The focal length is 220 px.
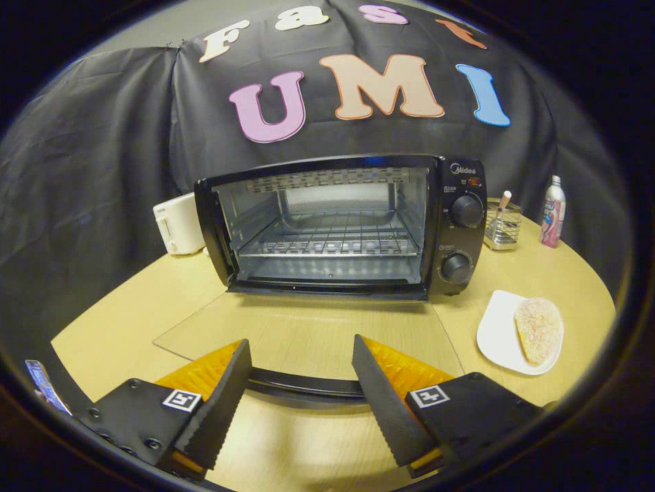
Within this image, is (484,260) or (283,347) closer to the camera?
(283,347)

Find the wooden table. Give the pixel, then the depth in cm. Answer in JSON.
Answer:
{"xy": [138, 321], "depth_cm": 26.1}

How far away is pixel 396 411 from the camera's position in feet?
0.203

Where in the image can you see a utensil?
(505, 199)

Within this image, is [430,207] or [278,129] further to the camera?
[278,129]

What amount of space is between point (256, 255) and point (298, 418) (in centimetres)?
25.0

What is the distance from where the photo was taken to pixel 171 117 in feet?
2.093

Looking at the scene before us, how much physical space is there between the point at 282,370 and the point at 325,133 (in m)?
0.698

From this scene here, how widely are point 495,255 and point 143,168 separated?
1.164 metres

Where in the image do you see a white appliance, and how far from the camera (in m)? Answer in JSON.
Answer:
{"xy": [177, 224], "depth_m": 0.466}

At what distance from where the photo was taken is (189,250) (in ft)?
1.639

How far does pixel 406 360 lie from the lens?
10.4cm

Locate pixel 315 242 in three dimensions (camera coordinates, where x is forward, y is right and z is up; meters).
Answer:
(0.401, -0.021, 0.008)

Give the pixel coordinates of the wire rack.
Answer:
[336, 242]

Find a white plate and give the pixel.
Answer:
(496,331)

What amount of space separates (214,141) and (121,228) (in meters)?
0.526

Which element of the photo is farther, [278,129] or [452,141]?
[278,129]

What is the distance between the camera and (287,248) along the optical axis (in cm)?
37.2

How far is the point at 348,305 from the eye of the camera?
29.0cm

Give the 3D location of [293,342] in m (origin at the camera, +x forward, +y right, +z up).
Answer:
(0.232, -0.038, -0.127)

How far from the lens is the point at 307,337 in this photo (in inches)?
9.44

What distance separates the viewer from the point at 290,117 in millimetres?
609

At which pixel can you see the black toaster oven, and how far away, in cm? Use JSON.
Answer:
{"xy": [455, 205], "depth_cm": 20.0}
